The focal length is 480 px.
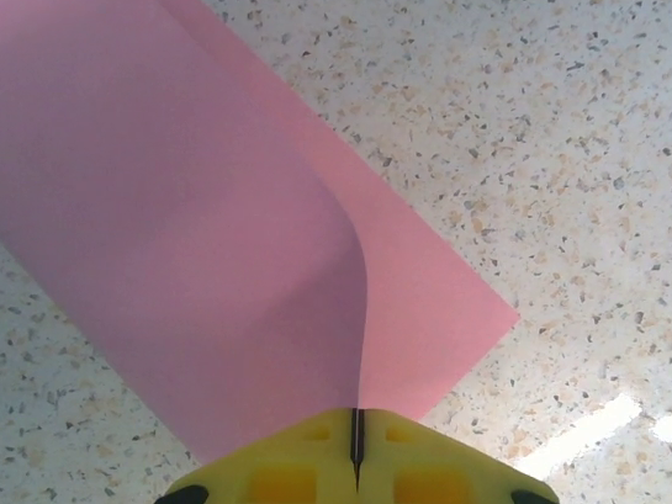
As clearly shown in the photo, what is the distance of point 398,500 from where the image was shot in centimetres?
6.4

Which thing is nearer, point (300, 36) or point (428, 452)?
point (428, 452)

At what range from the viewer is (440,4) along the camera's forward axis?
0.148m

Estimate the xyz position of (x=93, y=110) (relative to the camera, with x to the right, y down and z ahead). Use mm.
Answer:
(-75, -44, 150)

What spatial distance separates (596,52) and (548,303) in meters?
0.079

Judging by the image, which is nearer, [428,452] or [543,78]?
[428,452]

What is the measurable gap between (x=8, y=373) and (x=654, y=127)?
8.20 inches

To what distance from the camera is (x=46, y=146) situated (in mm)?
150

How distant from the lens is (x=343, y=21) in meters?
0.149

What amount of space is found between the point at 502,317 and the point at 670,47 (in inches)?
3.86

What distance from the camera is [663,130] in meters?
0.141

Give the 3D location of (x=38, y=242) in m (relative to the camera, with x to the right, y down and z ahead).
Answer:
(-0.090, -0.003, 0.148)

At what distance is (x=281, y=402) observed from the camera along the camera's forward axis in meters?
0.141

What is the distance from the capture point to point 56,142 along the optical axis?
0.491 ft

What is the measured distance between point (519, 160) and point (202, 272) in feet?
0.330

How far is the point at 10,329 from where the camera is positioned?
147 millimetres

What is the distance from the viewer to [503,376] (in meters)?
0.137

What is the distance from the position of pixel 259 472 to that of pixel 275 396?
74mm

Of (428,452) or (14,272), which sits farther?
(14,272)

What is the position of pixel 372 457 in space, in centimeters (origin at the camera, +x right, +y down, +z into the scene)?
(0.5, 3.0, 7.0)

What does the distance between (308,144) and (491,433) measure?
10.1 cm
